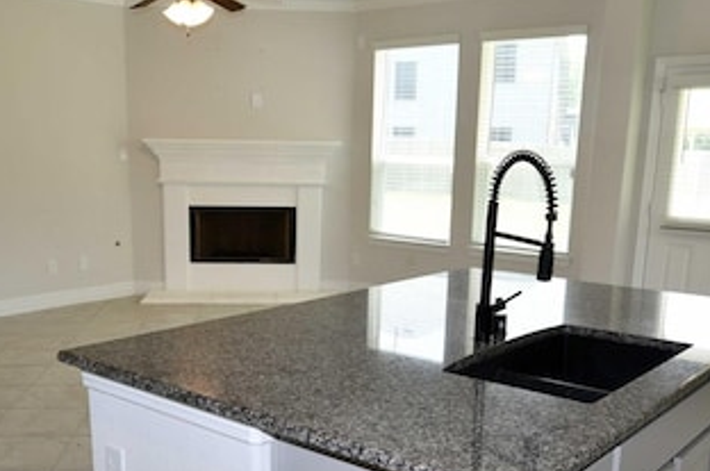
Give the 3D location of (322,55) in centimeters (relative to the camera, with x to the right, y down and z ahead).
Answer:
(-32, -164, 752)

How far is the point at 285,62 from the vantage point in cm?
746

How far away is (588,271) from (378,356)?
4409 millimetres

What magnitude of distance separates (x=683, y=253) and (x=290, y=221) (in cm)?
341

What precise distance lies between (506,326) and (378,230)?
16.8ft

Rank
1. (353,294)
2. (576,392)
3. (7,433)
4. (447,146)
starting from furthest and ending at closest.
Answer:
(447,146)
(7,433)
(353,294)
(576,392)

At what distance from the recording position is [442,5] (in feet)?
22.8

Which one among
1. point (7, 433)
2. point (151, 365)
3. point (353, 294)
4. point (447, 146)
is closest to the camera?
point (151, 365)

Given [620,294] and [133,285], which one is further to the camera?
[133,285]

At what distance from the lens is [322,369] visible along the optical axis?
1.86m

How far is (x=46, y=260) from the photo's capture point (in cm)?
676

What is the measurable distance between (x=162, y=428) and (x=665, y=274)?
4.93m

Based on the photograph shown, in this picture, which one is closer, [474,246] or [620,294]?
[620,294]

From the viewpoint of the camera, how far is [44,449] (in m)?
3.63

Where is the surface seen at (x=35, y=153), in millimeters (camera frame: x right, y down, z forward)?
(-2707, -681, 6615)

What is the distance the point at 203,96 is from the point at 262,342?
5.62m

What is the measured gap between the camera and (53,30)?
6.70 m

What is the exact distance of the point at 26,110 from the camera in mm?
6530

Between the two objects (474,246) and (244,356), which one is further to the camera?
(474,246)

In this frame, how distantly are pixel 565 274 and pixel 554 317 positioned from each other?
392cm

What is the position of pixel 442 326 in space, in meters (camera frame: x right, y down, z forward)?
(0.26, 0.28, 2.35)

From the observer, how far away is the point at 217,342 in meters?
2.08

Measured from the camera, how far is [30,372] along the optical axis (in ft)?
15.9
